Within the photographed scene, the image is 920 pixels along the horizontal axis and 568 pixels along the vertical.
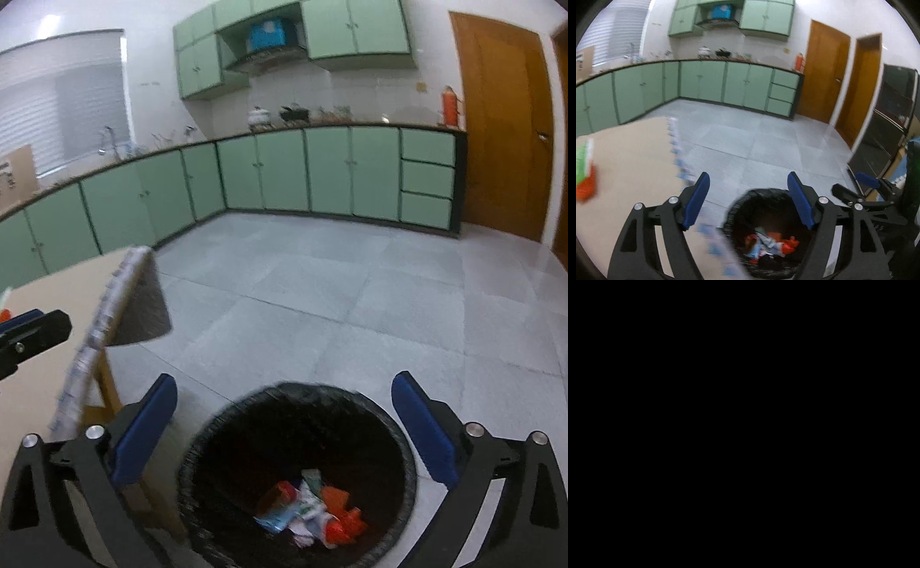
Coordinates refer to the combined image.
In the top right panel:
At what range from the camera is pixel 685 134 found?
48.83 inches

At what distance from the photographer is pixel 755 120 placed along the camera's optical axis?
1819 mm

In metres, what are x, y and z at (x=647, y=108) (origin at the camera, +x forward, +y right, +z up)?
(1.467, -1.509, 0.483)

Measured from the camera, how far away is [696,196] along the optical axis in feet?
0.271

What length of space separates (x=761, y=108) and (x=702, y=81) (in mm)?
1120

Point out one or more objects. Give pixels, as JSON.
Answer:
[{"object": "green-and-orange packet", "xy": [585, 172]}]

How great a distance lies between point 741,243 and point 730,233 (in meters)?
0.133

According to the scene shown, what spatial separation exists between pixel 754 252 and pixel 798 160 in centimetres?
95.5

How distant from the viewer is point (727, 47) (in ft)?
6.836

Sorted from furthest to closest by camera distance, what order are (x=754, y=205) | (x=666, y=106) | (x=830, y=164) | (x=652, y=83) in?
(x=666, y=106) → (x=652, y=83) → (x=830, y=164) → (x=754, y=205)

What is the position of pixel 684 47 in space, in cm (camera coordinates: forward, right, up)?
(213.8, -146.6, 211.3)

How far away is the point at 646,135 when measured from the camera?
282 millimetres

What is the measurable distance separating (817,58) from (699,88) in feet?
7.417

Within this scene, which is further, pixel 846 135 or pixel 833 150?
pixel 846 135

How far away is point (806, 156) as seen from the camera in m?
1.258

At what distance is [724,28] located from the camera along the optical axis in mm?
1865

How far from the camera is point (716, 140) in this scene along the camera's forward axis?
1251mm

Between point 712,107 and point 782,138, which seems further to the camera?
point 712,107
